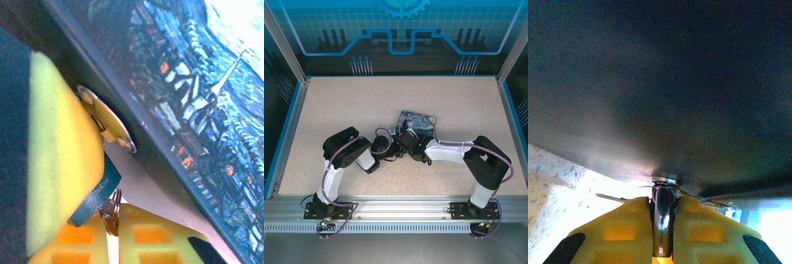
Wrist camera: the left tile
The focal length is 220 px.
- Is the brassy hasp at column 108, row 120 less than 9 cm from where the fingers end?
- yes
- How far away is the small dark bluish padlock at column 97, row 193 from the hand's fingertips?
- approximately 3.1 cm
